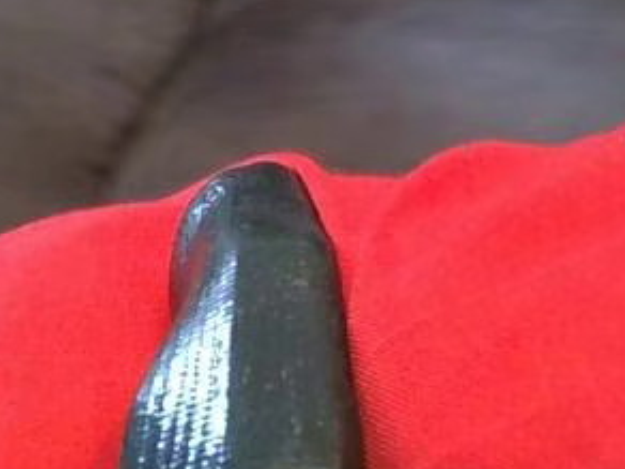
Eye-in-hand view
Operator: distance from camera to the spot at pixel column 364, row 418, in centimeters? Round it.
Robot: About 6 cm.
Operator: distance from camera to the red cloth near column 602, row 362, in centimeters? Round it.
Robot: About 6 cm.
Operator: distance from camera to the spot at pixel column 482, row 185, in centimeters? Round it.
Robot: About 9 cm.
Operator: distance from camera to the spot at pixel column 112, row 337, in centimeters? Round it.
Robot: About 9 cm.
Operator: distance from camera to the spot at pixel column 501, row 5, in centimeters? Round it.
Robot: About 76 cm.
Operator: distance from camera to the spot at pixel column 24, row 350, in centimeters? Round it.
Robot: About 8 cm.
